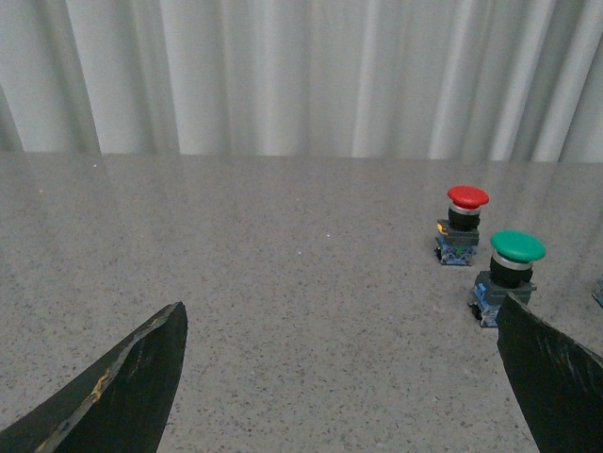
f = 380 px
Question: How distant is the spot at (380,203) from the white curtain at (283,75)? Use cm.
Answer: 28.5cm

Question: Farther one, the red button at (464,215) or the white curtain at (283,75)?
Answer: the white curtain

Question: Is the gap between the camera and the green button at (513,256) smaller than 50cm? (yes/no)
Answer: yes

